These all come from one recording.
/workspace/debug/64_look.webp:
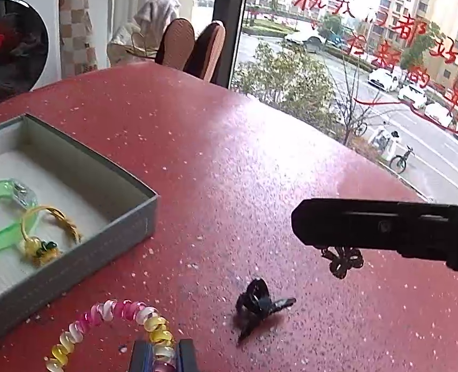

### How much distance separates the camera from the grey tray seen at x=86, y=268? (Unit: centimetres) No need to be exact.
Roughly 15 centimetres.

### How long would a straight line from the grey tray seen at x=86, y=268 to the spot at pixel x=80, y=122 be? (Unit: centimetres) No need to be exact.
Roughly 21 centimetres.

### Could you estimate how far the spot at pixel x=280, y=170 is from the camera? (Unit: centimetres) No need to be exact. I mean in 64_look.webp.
Roughly 29 centimetres.

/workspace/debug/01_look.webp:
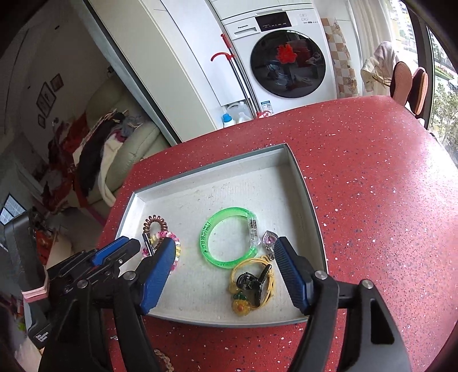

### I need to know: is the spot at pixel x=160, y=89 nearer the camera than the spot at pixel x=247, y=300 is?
No.

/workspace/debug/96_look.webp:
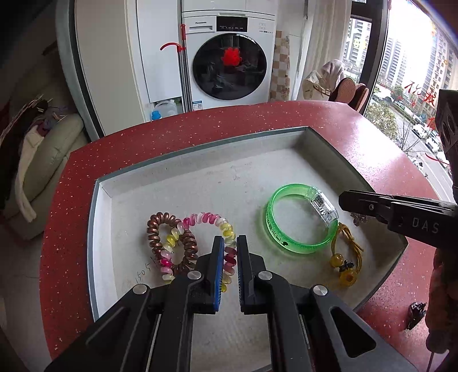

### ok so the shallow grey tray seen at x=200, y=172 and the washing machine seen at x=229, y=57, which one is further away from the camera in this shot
The washing machine.

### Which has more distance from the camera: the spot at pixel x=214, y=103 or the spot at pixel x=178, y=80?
The spot at pixel x=214, y=103.

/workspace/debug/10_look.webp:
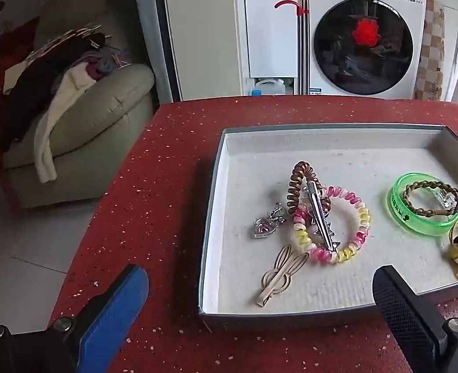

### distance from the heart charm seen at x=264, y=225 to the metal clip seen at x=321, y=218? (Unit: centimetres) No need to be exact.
Roughly 5 centimetres.

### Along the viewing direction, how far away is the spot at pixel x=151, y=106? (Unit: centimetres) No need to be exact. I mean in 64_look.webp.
Roughly 36 centimetres.

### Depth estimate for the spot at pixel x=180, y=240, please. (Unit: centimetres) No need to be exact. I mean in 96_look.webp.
Roughly 15 centimetres.

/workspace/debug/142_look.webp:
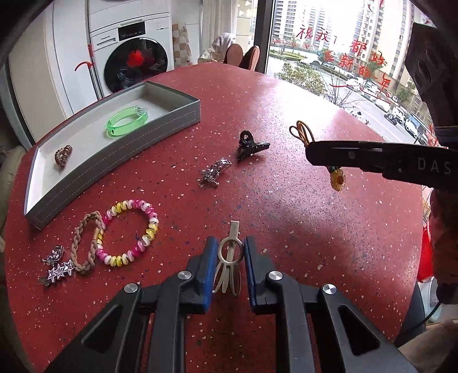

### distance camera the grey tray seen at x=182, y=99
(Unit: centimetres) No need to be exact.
Roughly 24 centimetres.

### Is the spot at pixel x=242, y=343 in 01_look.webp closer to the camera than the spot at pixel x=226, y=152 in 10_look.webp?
Yes.

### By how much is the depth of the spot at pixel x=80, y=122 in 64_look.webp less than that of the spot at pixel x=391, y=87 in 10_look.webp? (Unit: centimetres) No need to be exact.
81 centimetres.

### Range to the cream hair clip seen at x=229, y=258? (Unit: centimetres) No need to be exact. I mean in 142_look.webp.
Roughly 11 centimetres.

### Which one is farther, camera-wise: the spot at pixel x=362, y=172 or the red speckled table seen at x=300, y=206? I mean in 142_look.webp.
The spot at pixel x=362, y=172.

